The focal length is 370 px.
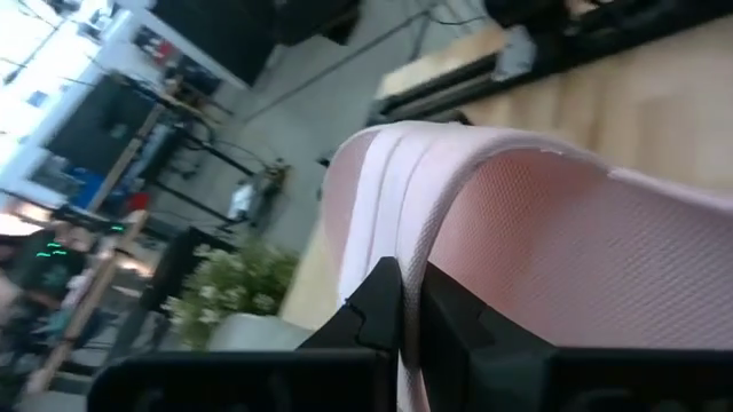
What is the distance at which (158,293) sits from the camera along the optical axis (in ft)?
7.991

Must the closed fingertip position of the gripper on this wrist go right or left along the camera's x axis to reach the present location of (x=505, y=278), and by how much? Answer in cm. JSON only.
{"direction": "right", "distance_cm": 4.2}

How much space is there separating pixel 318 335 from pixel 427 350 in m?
0.029

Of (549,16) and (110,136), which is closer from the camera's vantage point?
(549,16)

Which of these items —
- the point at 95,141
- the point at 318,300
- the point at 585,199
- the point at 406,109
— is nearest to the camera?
the point at 585,199

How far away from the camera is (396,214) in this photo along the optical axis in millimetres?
106

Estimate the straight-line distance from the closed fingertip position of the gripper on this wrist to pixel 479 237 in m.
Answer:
0.049

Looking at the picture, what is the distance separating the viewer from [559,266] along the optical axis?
0.134 metres

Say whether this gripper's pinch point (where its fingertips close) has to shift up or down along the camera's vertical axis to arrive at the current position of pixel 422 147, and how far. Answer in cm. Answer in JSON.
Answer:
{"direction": "up", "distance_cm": 3.7}

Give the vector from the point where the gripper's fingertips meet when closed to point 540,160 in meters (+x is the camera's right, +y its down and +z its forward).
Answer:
(0.048, -0.036, 0.016)

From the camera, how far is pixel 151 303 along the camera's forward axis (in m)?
2.414

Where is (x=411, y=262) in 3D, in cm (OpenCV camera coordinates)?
(1.0, 1.3, 8.9)

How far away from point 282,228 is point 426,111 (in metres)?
2.452

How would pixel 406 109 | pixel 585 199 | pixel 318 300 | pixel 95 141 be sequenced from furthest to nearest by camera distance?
pixel 95 141, pixel 406 109, pixel 318 300, pixel 585 199

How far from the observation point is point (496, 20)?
1.428 feet

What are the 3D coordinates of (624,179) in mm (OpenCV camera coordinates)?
(81, -10, 116)

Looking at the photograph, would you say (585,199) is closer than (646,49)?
Yes

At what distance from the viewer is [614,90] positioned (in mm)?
407

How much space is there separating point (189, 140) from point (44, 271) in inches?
56.88

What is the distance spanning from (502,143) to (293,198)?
300.6 cm

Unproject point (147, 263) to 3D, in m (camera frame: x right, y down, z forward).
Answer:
(-1.714, 0.417, 2.839)

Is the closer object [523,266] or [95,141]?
[523,266]

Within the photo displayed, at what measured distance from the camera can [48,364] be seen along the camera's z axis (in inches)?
91.81

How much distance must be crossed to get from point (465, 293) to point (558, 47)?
1.569 ft

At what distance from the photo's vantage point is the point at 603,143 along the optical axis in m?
0.388

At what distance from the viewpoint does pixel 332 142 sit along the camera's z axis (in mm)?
2964

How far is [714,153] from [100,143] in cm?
331.0
